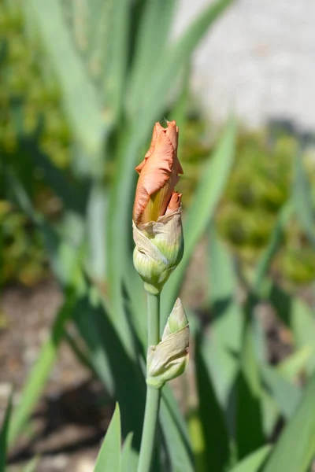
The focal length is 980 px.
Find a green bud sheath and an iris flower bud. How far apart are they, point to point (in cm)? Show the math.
Green bud sheath: pixel (169, 350), depth ≈ 57.5 cm
Iris flower bud: pixel (157, 211), depth ≈ 54.9 cm
Offset in the image plane ≈ 8.2 cm
Depth offset = 57.5 - 54.9 = 2.6 cm
Straight-line distance = √(offset in the image plane² + depth offset²) = √(8.2² + 2.6²) = 8.6 cm
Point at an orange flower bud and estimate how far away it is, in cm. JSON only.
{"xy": [158, 176], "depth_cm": 53.5}
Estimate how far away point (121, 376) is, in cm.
75.8
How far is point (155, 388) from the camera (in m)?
0.580
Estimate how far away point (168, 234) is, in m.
0.547
